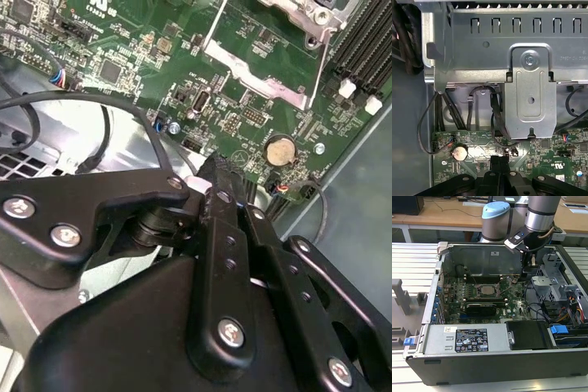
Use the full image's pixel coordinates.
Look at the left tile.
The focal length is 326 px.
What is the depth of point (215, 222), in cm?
9.9
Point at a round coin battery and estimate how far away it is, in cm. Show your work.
Position in the image: (280, 149)
Edges: (264, 156), (295, 144)
Size in pixels = √((295 - 264)² + (156 - 144)²) = 33 px
Physical size ≈ 2.2 cm
Depth = focal length × physical size / size in pixels = 326 × 2.2 / 33 = 21.7 cm
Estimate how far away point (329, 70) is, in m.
0.20
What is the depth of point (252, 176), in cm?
23.5
